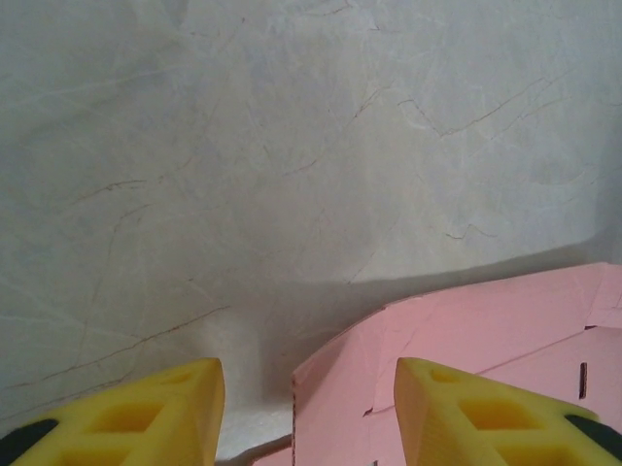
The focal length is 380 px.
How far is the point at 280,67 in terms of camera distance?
10.3 cm

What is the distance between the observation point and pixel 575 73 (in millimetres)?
183

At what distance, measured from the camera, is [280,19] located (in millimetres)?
102

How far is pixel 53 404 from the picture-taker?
0.081 meters

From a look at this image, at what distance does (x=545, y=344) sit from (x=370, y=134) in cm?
14.0

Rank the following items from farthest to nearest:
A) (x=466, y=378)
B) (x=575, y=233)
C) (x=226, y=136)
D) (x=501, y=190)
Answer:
1. (x=575, y=233)
2. (x=501, y=190)
3. (x=226, y=136)
4. (x=466, y=378)

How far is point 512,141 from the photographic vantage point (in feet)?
0.524

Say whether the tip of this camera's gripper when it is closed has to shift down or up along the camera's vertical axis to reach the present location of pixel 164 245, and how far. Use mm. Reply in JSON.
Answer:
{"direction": "up", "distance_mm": 33}

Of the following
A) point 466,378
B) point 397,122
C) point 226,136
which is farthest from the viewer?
point 397,122

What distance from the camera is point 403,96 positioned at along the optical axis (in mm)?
127

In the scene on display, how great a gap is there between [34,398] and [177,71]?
7.9 centimetres

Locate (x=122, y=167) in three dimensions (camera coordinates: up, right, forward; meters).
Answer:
(0.015, -0.041, 0.085)

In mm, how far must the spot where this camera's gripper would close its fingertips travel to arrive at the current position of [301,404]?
23

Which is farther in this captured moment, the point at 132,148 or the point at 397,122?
the point at 397,122

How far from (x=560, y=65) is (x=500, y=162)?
6.4cm

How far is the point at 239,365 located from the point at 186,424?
36 mm

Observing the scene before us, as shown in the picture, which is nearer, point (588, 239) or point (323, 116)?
point (323, 116)

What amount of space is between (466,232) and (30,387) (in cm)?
14.3

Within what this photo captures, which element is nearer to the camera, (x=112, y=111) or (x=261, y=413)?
(x=112, y=111)

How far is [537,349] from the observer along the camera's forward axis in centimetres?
17.8

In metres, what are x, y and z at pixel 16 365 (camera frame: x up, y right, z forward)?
(-0.027, -0.059, 0.078)

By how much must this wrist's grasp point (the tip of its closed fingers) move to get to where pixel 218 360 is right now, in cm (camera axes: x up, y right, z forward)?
(0.6, -2.1, -0.4)

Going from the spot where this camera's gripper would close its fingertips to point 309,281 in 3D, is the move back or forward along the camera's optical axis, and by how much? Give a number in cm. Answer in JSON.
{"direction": "forward", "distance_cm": 2.0}

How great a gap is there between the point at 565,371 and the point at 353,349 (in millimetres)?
147

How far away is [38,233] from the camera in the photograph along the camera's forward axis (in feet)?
0.256

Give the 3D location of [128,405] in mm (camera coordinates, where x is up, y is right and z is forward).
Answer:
(-32, -33, 71)

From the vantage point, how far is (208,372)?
0.082 m
